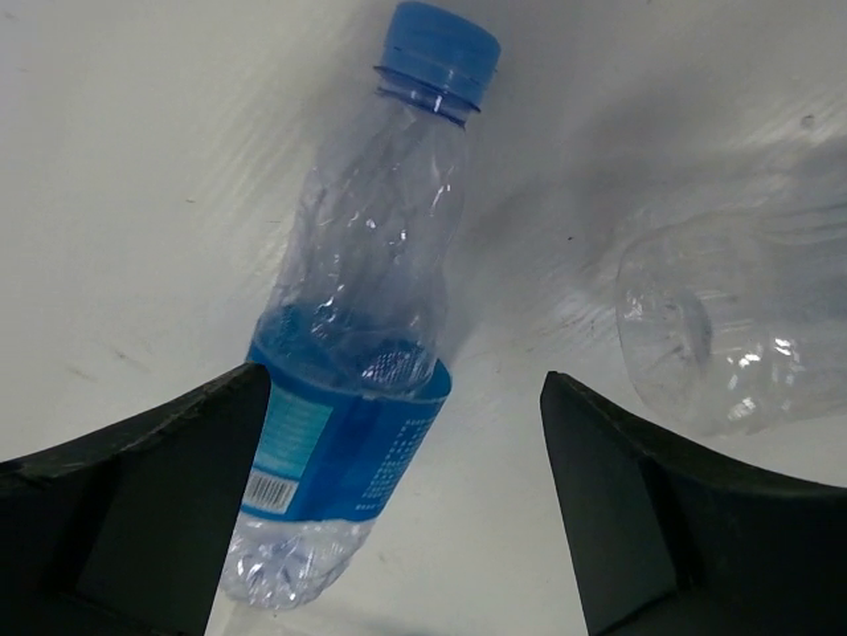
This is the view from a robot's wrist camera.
With col = int(2 * x / width), which index would the bottle located at (733,297) get, column 0 or column 1?
Column 1
Between the bottle located at (733,297) and the image centre, which has the smaller pixel x-coordinate, the object or the centre?
The centre
